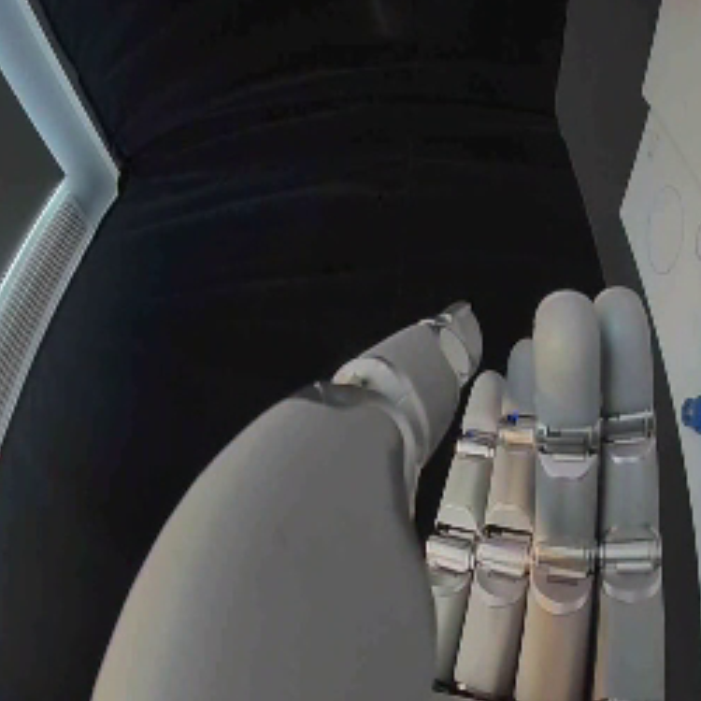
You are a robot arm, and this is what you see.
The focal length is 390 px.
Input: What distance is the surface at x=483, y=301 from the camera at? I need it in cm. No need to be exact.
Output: 78 cm
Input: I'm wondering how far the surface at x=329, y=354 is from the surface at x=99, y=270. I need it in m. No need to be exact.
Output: 1.09 m
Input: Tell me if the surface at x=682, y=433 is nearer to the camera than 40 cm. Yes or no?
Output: yes
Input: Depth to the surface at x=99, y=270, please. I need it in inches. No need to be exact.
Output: 52 in
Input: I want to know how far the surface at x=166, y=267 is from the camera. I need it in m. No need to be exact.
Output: 1.17 m
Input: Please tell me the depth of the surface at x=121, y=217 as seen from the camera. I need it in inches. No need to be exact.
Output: 57 in
